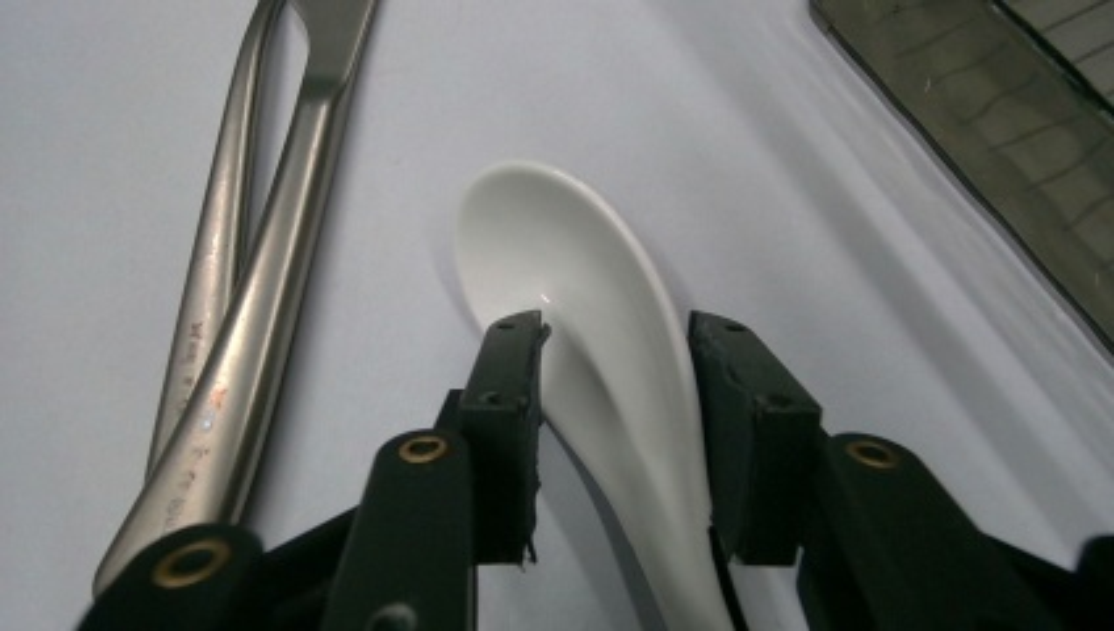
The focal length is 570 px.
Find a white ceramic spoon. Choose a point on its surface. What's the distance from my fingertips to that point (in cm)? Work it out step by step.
Where the fingertips would meet: pixel (602, 348), depth: about 11.2 cm
White ceramic spoon: pixel (550, 256), depth: about 9.8 cm
Ahead = object depth - fingertip depth = 9.8 - 11.2 = -1.4 cm
Right of the fingertips: about -1.0 cm
Down from the fingertips: about -1.7 cm
Total distance = sqrt(ahead^2 + right^2 + down^2) = sqrt((-1.4)^2 + (-1.0)^2 + (-1.7)^2) = 2.4 cm
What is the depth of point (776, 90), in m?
0.130
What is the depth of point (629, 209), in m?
0.122
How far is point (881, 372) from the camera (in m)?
0.108
